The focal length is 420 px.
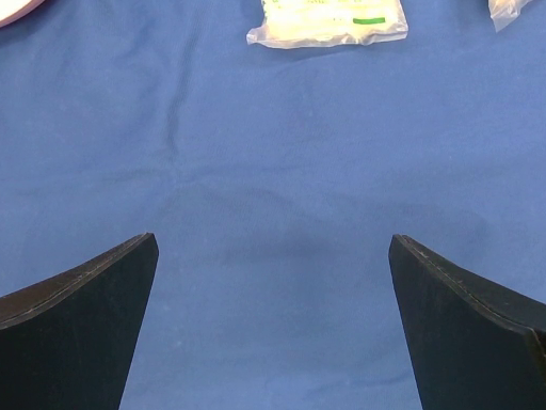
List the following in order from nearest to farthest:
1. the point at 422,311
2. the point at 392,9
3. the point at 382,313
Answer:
the point at 422,311, the point at 392,9, the point at 382,313

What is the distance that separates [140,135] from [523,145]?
0.227 m

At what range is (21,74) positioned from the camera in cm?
27.7

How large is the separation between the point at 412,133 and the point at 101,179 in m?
0.194

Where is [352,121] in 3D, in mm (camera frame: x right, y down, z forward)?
(47, -49, 242)

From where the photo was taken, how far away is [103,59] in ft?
0.873

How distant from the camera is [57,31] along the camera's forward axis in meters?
0.271

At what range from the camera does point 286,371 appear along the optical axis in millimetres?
255

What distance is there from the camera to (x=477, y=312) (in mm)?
81

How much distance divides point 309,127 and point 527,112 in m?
0.122

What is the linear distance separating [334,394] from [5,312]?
0.692ft

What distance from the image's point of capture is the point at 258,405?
0.850 feet

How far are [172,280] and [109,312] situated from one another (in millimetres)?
153

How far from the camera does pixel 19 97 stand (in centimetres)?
27.8

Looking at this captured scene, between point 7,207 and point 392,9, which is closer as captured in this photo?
point 392,9

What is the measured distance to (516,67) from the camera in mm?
225

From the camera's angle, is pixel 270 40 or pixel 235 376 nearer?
pixel 270 40

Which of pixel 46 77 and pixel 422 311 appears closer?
pixel 422 311

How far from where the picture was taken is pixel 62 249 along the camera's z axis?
10.92 inches

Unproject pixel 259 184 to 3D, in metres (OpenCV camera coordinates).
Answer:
(-0.008, -0.013, 0.253)

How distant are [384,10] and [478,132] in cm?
8.6

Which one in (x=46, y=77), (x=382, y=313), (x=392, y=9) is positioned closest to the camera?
(x=392, y=9)

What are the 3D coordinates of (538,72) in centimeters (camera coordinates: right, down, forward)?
(14.8, -7.4, 22.3)
